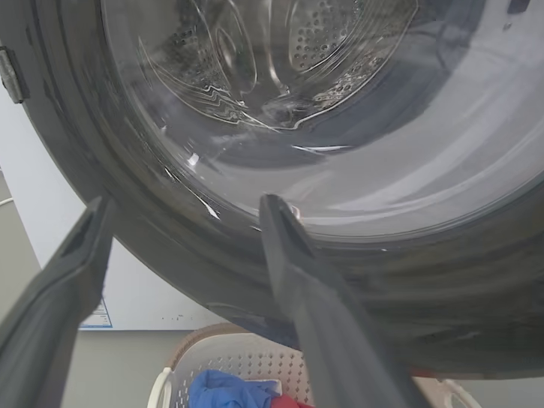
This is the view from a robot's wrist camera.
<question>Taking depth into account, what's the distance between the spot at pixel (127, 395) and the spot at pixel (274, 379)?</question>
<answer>214 millimetres</answer>
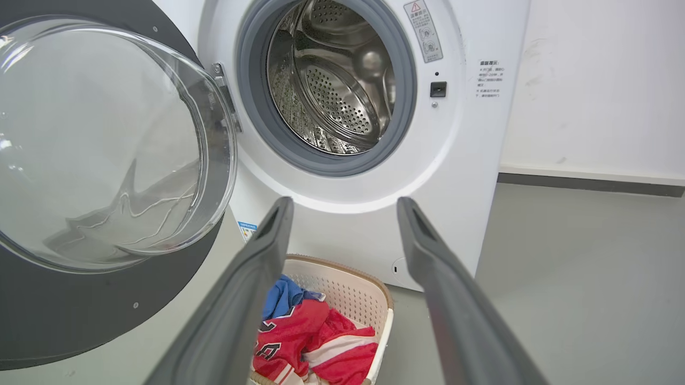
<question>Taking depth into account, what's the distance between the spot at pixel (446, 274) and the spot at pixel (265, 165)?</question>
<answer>571 millimetres</answer>
